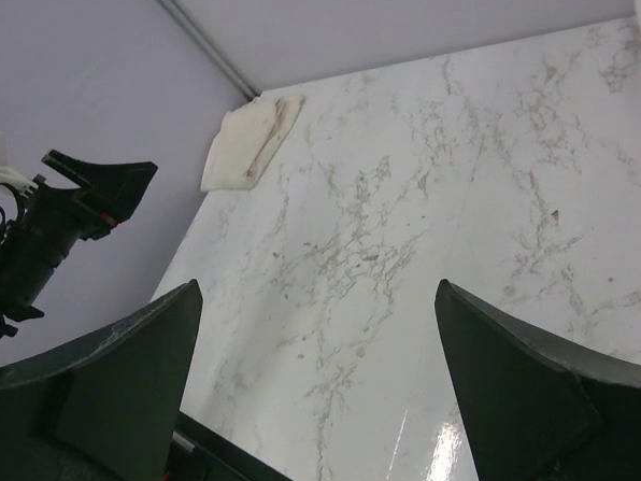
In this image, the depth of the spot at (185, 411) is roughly 65 cm.
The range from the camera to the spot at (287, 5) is 77 cm.
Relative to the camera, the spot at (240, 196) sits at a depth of 86 cm.
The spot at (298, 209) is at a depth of 74 cm.
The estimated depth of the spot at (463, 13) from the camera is 65 cm.
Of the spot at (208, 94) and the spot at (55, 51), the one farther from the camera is the spot at (208, 94).
